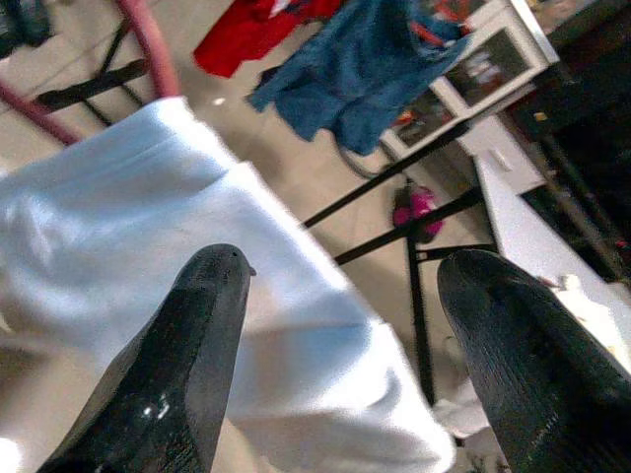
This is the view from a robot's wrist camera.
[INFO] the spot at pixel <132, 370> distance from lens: 58 millimeters
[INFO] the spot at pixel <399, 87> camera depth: 850 millimeters
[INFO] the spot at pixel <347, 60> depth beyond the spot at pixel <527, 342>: 685 millimeters
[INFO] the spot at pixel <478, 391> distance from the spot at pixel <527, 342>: 23 millimeters
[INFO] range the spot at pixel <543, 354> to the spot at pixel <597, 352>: 7 millimeters
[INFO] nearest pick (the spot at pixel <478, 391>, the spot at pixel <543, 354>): the spot at pixel <543, 354>
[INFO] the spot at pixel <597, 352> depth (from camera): 60 millimeters
